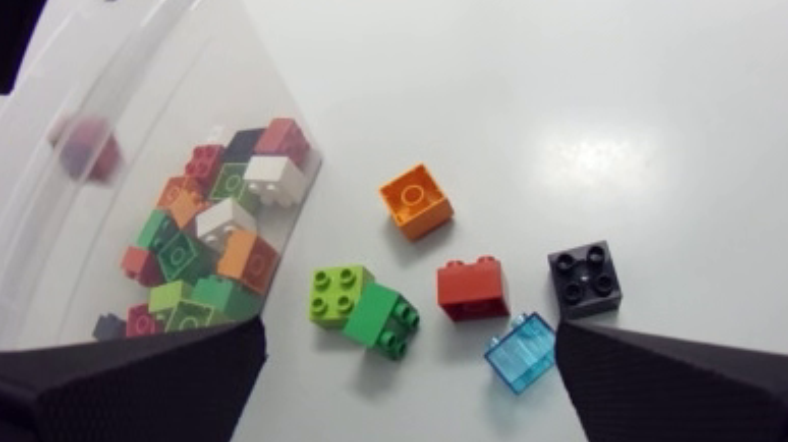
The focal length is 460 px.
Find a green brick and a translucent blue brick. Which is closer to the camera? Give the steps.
Green brick: at (339, 284), depth ≈ 25.5 cm
Translucent blue brick: at (520, 355), depth ≈ 19.4 cm
Compare the depths: 19.4 < 25.5
Closer to the camera: translucent blue brick
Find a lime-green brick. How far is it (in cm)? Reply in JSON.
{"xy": [220, 294], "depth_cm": 24.6}
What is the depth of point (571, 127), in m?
0.279
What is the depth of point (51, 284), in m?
0.140
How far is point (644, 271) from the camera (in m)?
0.221
